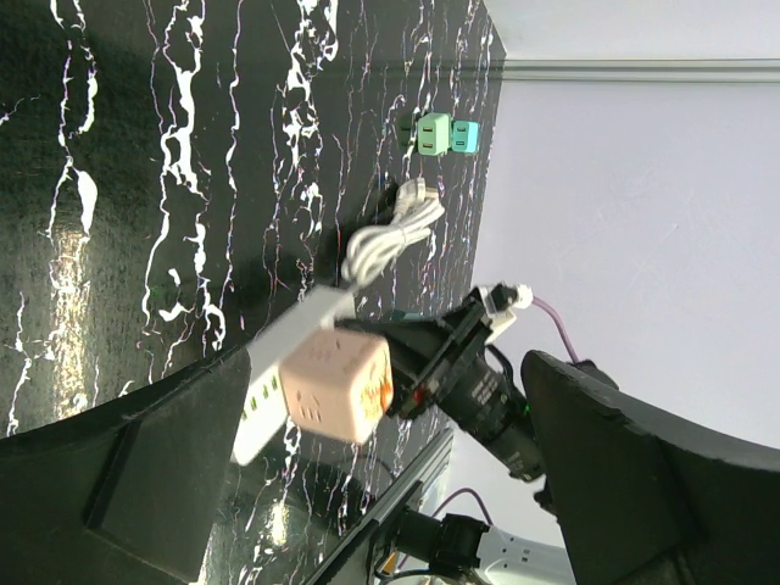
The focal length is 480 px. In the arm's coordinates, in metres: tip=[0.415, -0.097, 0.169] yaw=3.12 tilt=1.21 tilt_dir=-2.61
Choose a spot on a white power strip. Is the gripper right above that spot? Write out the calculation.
White power strip: pixel (263, 414)
Spot straight below the gripper: (62, 287)
Gap right in the image ~ 0.093 m
Gap up in the image ~ -0.115 m
Image right, in the arm's axes = (cos(yaw), sin(yaw)) = (cos(3.12), sin(3.12)) = (-1.000, 0.022)
Image up, in the arm's axes = (-sin(yaw), cos(yaw)) = (-0.022, -1.000)
Move = gap right * image right + gap up * image up = 0.093 * (-1.000, 0.022) + (-0.115) * (-0.022, -1.000) = (-0.090, 0.117) m
Target = tip + move = (0.415, -0.097) + (-0.090, 0.117) = (0.325, 0.020) m
Length of the move = sqrt((-0.090)**2 + 0.117**2) = 0.148 m
Lined up (within 0.02 m)? 0.148 >= 0.02, so no
